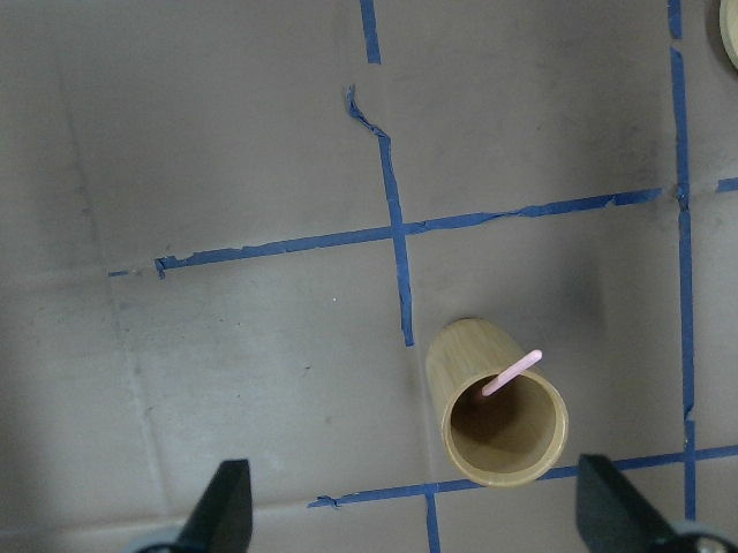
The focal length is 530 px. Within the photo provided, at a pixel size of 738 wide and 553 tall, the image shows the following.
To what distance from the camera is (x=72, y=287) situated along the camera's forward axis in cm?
45.7

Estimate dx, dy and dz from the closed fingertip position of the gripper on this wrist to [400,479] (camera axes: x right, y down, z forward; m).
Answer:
(0.012, 0.130, 0.328)

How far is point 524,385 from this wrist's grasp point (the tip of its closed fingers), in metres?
0.27

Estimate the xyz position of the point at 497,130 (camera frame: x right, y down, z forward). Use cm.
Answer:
(9.8, -11.4, 42.9)

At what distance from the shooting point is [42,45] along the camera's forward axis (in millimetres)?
420

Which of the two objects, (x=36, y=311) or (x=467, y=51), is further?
(x=36, y=311)

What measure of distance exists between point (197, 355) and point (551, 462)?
0.988 feet

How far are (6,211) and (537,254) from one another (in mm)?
448

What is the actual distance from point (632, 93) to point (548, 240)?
132 millimetres

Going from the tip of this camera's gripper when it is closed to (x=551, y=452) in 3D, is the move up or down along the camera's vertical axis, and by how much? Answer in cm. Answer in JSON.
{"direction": "down", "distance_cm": 5.6}

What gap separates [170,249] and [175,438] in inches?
6.83

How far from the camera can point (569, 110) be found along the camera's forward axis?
1.394 ft

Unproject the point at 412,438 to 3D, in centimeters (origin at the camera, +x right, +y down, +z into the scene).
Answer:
(3.3, 14.9, 48.0)

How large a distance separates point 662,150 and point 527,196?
0.11 m

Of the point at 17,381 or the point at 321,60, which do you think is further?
the point at 17,381

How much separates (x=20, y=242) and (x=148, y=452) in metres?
0.21

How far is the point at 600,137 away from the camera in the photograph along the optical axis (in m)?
0.43

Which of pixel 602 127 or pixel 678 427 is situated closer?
pixel 602 127

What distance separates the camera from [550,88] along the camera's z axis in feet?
1.39

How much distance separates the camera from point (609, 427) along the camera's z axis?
47.6cm

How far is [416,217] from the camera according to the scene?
0.44m

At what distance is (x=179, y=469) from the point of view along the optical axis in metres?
0.49

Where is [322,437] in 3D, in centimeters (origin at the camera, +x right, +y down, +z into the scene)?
(-4.8, 14.9, 48.1)

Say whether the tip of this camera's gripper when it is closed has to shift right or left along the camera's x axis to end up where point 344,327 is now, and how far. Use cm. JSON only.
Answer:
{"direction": "left", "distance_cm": 3.8}

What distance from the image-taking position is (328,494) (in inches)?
19.34
